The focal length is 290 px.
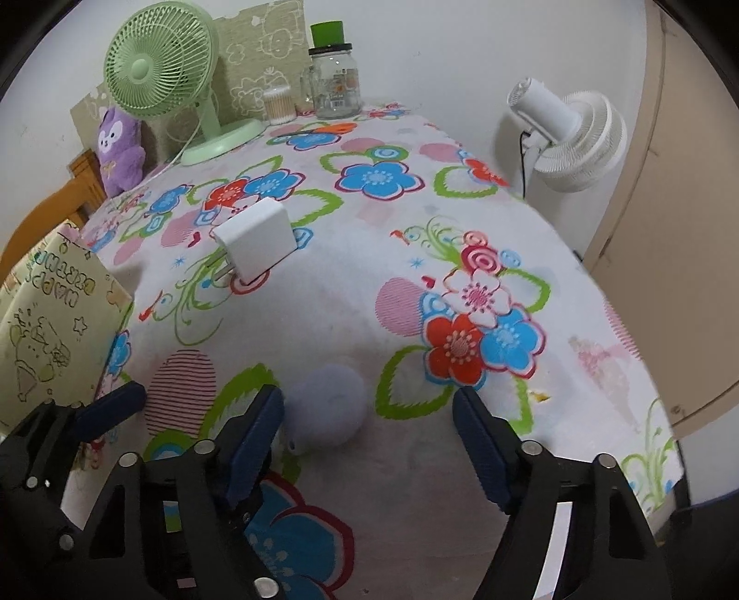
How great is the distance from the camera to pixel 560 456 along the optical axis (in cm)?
9.8

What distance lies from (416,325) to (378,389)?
40 millimetres

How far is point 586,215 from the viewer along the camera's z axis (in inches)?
33.22

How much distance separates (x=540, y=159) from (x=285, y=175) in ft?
1.865

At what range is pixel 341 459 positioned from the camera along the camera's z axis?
111 mm

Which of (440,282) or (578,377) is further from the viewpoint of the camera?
(440,282)

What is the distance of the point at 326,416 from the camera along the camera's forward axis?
0.119 metres

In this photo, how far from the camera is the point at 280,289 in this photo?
0.172m

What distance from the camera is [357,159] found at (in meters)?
0.278

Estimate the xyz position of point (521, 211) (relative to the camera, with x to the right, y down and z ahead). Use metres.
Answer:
(0.131, -0.089, 0.205)

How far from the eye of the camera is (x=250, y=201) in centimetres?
24.7

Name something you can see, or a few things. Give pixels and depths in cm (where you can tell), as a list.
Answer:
- pale lavender round puck (328,406): 12.2 cm
- flowered tablecloth (416,231): 19.2 cm
- wooden chair (51,208)

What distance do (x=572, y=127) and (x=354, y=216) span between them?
0.572m

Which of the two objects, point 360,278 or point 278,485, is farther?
point 360,278

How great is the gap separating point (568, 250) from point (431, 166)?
0.525 ft

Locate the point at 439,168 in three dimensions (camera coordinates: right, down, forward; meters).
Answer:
(0.073, -0.150, 0.254)

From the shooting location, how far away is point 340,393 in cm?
12.6

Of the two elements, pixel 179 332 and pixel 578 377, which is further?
pixel 179 332
